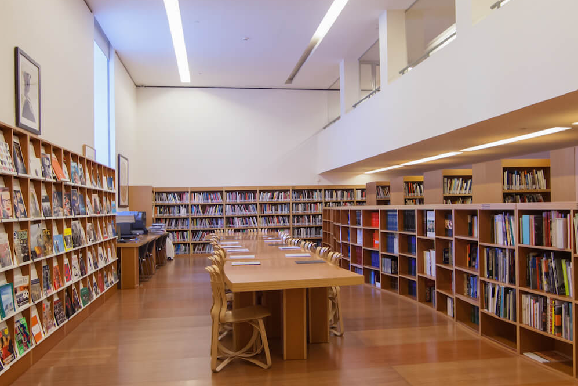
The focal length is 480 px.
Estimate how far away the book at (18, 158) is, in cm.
393.8
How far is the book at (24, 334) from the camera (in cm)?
378.9
